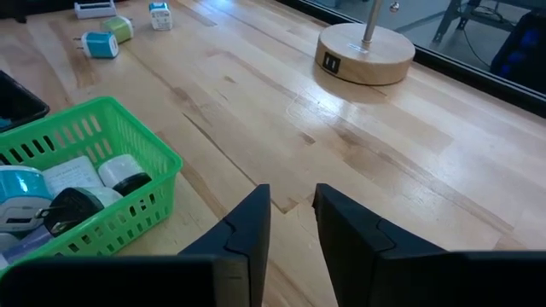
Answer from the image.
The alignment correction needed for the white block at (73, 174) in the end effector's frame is 16.1 centimeters to the left and 3.4 centimeters down.
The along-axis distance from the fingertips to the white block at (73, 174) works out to 9.4 centimeters.
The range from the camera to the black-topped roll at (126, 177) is 20.4 centimeters.
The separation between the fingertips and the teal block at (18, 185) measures 18.1 centimeters.
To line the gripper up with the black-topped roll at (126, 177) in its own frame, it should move 11.7 centimeters to the left and 3.4 centimeters down.
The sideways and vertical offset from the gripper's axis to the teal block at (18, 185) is 17.0 centimeters to the left and 2.5 centimeters down.
